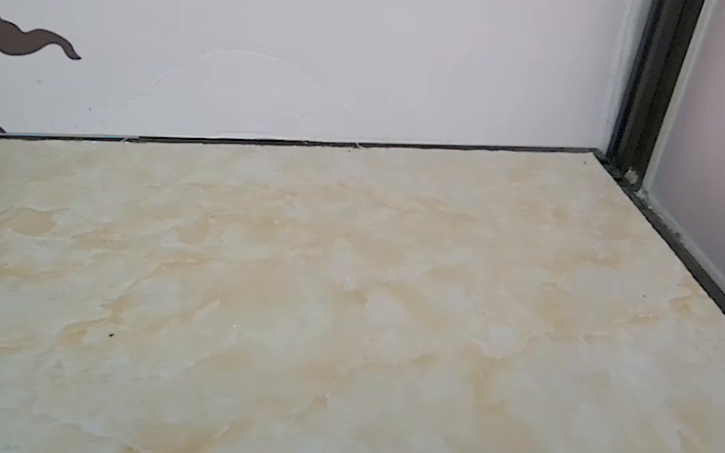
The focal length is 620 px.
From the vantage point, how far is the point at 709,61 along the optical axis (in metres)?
0.487

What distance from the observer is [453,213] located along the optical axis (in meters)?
0.445

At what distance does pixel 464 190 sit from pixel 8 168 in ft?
1.071

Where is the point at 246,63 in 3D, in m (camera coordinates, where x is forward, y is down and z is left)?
(0.518, -0.130, 0.097)

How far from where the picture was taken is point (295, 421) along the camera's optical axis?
29.9 cm

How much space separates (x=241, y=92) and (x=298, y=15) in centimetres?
7.9

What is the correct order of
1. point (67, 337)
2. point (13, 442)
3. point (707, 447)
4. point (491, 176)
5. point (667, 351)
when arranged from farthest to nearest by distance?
point (491, 176)
point (667, 351)
point (67, 337)
point (707, 447)
point (13, 442)

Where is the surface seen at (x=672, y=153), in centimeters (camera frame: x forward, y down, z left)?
(53.7, -6.3, -27.8)

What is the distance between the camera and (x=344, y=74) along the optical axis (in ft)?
1.745

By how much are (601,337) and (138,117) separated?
39.6 centimetres

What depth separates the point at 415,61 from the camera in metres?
0.533

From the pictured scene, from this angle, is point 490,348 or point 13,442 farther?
point 490,348

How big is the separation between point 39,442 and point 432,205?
0.897 feet

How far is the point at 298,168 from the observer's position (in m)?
0.477

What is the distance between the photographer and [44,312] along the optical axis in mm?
342

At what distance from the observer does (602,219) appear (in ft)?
1.485

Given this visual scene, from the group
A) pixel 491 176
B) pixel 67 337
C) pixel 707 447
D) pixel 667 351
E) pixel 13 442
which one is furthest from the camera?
pixel 491 176

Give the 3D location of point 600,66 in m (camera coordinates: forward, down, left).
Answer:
(0.554, -0.140, -0.220)

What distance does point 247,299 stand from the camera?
36.0cm

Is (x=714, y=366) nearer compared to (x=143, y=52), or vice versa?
(x=714, y=366)

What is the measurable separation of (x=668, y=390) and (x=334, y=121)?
335mm

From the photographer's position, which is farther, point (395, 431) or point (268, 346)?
point (268, 346)

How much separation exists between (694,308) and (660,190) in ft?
0.656
